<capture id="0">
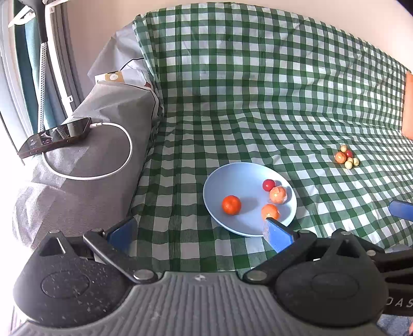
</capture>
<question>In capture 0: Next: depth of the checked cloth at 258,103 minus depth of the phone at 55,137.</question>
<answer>38.8 centimeters</answer>
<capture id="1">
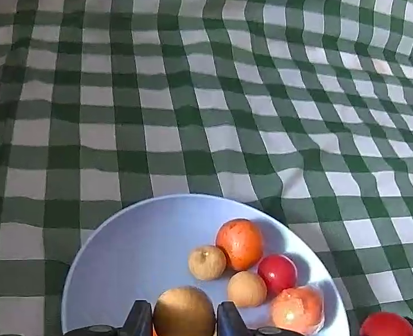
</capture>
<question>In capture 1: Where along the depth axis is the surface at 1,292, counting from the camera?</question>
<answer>23.6 centimeters</answer>
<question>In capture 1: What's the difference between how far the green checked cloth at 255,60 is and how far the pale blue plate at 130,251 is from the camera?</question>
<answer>23.1 centimeters</answer>
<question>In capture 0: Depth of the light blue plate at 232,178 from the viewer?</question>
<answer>41.9 centimeters</answer>
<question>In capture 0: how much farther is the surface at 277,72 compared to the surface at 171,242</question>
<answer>28.5 centimeters</answer>
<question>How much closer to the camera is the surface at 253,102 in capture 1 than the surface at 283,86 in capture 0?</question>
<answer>16.8 centimeters</answer>
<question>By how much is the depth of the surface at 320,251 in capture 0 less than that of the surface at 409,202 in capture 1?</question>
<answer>33.0 centimeters</answer>
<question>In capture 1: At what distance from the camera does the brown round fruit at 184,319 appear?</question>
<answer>12.7 centimeters</answer>
